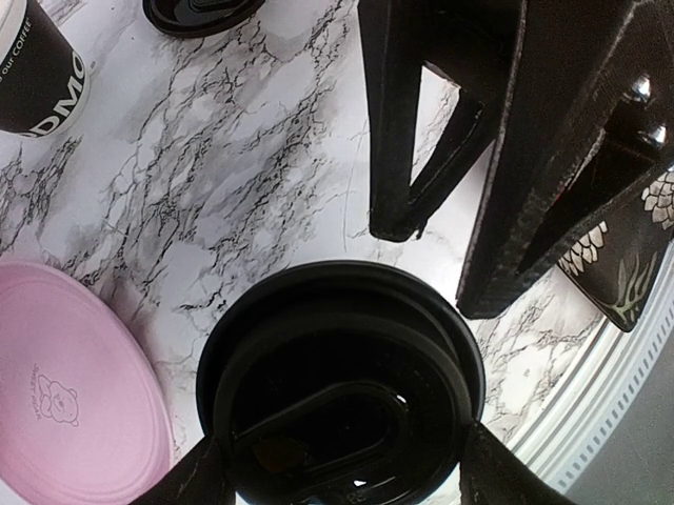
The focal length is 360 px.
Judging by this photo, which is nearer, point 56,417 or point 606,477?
point 56,417

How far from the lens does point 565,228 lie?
76 millimetres

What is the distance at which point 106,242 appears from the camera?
0.189 meters

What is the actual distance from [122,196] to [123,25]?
129 mm

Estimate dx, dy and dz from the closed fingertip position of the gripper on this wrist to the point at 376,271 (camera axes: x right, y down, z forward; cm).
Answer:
(0.8, -5.0, 0.0)

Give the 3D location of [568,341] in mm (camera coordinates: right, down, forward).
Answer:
(179, 65, 240)

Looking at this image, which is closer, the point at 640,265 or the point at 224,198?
the point at 224,198

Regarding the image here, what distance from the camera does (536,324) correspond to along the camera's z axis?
234mm

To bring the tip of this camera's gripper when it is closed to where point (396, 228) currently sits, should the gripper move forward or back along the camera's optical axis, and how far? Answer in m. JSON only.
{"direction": "forward", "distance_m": 0.020}

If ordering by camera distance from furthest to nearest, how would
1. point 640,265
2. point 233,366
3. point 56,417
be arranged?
1. point 640,265
2. point 56,417
3. point 233,366

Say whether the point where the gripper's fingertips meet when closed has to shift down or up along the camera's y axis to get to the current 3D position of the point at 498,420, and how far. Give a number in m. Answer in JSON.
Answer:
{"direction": "down", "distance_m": 0.068}

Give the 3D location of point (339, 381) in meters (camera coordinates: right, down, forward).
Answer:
(-0.001, 0.030, 0.084)

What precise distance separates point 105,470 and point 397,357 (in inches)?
9.72

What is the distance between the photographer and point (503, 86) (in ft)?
0.335

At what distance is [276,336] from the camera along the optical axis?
8.0cm

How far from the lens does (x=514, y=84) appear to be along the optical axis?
0.175 feet

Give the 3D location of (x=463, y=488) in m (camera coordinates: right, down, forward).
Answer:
(0.034, 0.065, 0.082)

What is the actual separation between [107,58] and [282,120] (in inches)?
5.49

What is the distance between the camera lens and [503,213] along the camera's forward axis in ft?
0.210

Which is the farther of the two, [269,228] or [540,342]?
[540,342]

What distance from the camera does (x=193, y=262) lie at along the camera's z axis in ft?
0.649

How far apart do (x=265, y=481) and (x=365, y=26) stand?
130mm

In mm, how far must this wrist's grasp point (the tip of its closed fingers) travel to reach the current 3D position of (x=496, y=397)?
184

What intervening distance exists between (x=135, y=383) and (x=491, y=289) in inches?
8.35

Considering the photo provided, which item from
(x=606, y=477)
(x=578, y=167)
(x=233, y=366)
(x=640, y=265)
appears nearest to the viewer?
(x=578, y=167)

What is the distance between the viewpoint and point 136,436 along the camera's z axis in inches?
7.47

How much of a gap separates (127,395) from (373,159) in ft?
0.680
